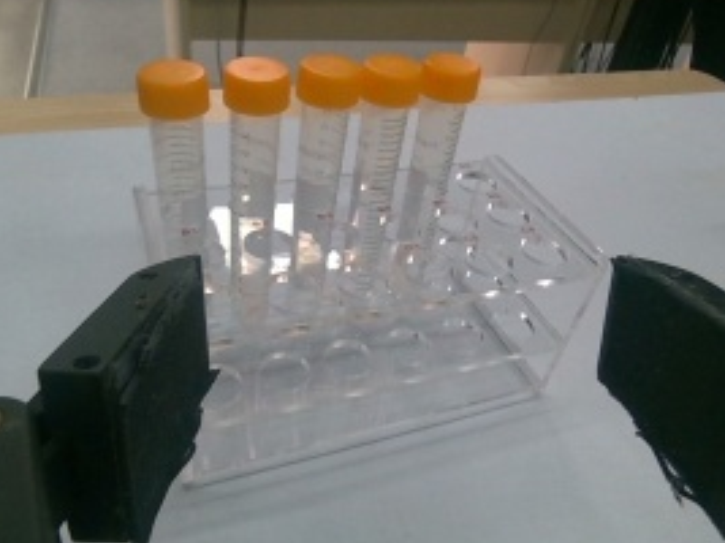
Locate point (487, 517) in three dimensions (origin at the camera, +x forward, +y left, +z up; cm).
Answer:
(20.8, -4.4, -8.7)

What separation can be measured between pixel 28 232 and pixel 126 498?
0.27m

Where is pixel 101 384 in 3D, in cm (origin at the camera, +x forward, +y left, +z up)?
(6.4, 2.9, -1.2)

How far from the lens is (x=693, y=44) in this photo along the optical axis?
4.774 ft

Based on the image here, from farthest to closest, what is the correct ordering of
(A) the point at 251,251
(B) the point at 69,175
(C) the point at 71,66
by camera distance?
1. (C) the point at 71,66
2. (B) the point at 69,175
3. (A) the point at 251,251

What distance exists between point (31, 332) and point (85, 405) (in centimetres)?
21.1

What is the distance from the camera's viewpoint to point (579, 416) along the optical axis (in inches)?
9.85

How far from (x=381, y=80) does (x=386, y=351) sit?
0.311 feet

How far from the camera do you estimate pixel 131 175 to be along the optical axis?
347 mm

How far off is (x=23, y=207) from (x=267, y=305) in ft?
0.68

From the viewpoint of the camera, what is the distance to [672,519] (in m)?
0.22

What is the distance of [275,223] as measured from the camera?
209 millimetres

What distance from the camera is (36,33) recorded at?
228.0cm

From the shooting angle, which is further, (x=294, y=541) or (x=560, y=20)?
(x=560, y=20)

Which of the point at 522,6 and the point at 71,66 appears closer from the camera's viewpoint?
the point at 522,6

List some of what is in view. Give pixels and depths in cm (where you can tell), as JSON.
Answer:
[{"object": "orange-capped tubes", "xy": [313, 164], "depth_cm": 20.6}, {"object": "clear plastic tube rack", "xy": [381, 327]}]

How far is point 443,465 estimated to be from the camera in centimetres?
22.2

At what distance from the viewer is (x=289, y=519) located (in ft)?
0.65
